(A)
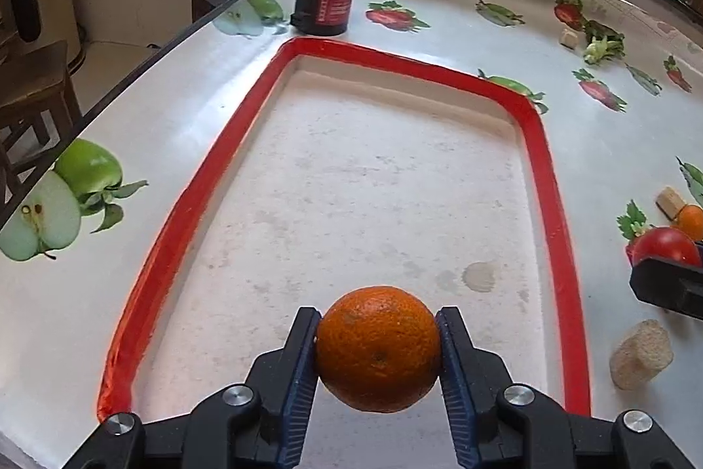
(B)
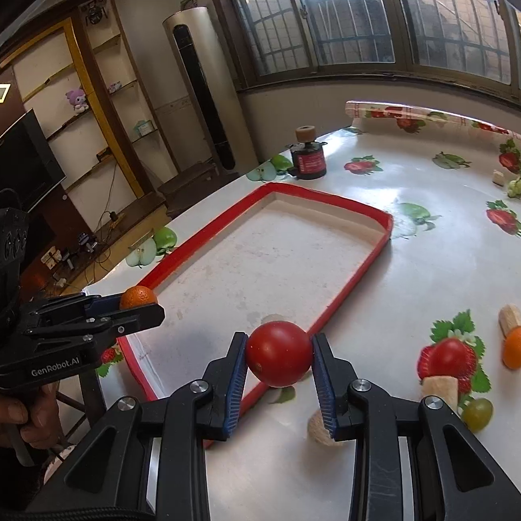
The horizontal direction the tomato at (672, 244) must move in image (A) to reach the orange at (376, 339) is left.
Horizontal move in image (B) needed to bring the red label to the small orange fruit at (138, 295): left.
